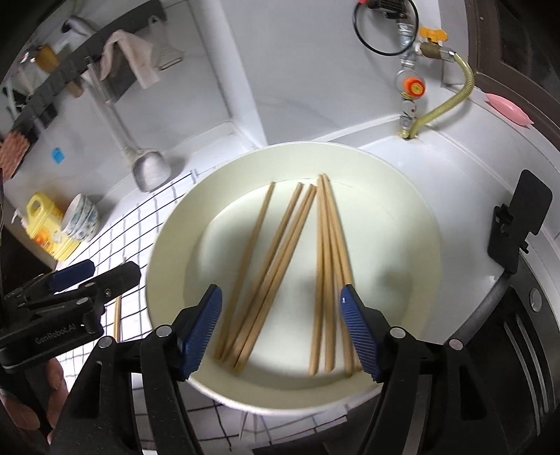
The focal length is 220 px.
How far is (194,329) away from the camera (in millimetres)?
76

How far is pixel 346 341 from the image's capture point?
0.17 m

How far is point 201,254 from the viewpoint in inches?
10.30

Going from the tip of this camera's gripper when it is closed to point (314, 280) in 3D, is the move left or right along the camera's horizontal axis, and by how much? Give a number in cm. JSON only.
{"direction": "right", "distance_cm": 3.3}

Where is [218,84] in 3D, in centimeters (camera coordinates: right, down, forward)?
(-14.9, -37.1, 40.2)

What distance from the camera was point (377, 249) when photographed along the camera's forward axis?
21.3cm

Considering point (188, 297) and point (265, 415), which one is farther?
point (188, 297)

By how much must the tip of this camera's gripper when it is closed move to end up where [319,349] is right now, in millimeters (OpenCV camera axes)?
(33, 62, 42)

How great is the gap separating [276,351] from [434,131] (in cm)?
45.4

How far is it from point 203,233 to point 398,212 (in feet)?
0.81

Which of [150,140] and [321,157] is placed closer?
[321,157]

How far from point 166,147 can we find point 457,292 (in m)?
0.64

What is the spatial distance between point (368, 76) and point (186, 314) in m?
0.40

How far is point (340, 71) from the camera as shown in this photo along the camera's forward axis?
246mm

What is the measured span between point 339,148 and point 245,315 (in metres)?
0.22

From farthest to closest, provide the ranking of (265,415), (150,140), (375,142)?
(150,140)
(375,142)
(265,415)

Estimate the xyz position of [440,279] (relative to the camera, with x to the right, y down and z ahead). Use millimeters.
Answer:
(118, 30, 125)

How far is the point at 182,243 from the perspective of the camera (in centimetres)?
25.3

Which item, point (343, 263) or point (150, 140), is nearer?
point (343, 263)

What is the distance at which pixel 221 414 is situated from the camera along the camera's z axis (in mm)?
163

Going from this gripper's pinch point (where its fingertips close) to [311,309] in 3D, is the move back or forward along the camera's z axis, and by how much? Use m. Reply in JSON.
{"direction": "forward", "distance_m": 0.066}

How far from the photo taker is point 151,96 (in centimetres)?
34.6

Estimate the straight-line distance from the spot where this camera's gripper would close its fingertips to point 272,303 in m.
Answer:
0.08

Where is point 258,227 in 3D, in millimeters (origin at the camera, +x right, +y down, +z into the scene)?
(-28, -14, 264)

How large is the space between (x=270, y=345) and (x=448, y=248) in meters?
0.24

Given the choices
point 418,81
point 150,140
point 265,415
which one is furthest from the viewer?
point 150,140

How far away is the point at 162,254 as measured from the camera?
219 millimetres
